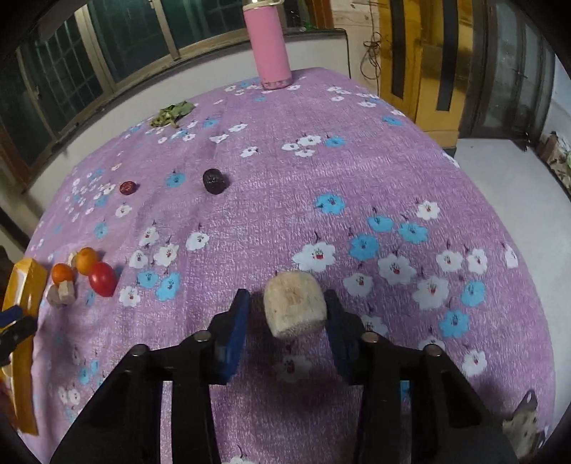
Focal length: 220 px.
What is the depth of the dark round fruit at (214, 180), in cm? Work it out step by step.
Actual size ≈ 2.0 cm
Endpoints: (204, 186), (224, 176)
Size in pixels = √((224 − 204)² + (186 − 176)²) = 22 px
Distance from the camera = focal length × actual size ÷ size in pixels = 220 × 2.0 ÷ 22 = 20.0 cm
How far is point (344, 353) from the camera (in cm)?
7.2
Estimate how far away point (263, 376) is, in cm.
10.3
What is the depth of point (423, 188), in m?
0.15
